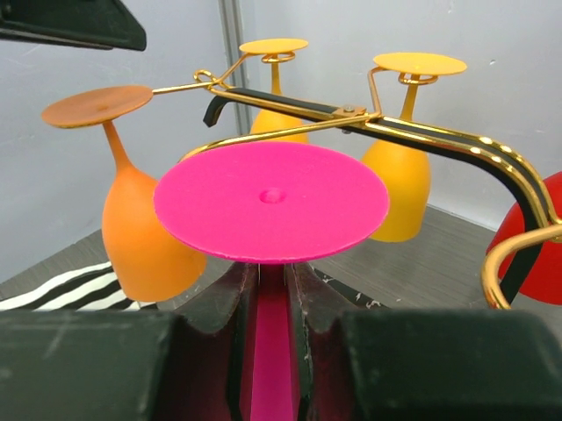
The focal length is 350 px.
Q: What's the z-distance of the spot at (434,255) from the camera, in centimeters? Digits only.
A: 49.9
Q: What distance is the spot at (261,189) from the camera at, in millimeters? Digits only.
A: 111
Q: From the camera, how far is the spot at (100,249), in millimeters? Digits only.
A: 551
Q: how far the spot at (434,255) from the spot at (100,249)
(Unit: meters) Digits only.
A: 0.514
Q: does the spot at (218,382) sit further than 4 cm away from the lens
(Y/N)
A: Y
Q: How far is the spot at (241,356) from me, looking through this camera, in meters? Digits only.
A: 0.075
